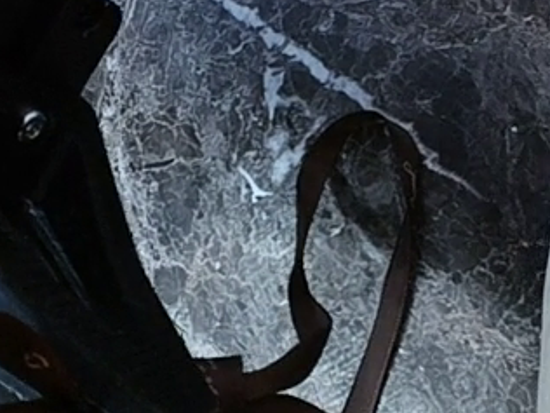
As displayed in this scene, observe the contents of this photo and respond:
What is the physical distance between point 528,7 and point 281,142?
9.4cm

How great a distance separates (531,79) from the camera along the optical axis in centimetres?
15.9

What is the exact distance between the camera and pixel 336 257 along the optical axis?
0.609 feet

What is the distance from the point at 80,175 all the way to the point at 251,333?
10.5 centimetres

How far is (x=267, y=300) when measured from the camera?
0.648 feet

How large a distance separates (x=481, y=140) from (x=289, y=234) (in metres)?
0.070

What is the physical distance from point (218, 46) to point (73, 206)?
140mm

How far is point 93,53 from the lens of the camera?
0.126 metres

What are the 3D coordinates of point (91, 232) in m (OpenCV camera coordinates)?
(-0.033, 0.005, 0.103)

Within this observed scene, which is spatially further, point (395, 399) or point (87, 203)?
point (395, 399)

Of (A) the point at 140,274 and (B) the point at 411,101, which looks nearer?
(A) the point at 140,274

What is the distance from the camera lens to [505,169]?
0.524 feet

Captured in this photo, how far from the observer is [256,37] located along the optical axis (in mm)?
221

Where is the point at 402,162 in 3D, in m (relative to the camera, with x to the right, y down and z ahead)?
(0.039, -0.013, 0.178)

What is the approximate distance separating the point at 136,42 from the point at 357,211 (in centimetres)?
14.1

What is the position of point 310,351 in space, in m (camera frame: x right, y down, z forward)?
(0.011, 0.044, 0.178)

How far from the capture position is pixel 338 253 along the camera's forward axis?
0.186m

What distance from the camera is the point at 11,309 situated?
0.073 m

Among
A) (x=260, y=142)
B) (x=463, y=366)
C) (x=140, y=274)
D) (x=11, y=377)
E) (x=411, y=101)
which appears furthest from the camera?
(x=260, y=142)

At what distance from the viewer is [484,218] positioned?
0.528 ft

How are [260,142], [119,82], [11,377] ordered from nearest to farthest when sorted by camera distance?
1. [11,377]
2. [260,142]
3. [119,82]

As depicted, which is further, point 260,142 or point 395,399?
point 260,142
